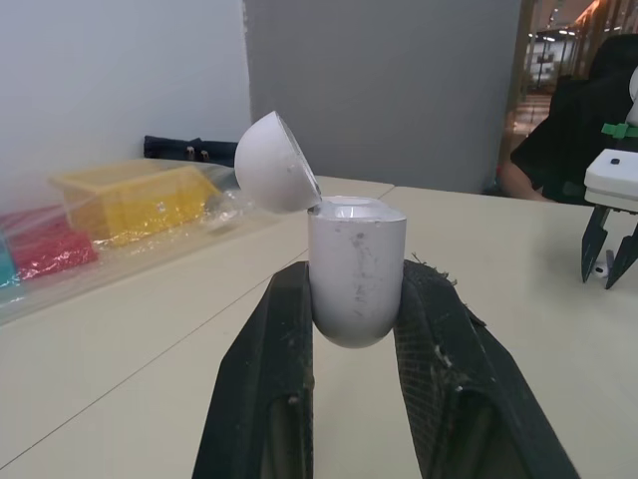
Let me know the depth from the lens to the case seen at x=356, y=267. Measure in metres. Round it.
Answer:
approx. 0.08 m
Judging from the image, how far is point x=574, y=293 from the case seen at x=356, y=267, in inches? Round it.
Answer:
approx. 14 in
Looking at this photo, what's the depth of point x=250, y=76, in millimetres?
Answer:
approx. 891 mm
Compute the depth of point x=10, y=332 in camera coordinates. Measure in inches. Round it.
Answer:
approx. 12 in
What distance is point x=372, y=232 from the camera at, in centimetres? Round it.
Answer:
approx. 7 cm
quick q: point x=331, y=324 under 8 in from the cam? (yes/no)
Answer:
yes
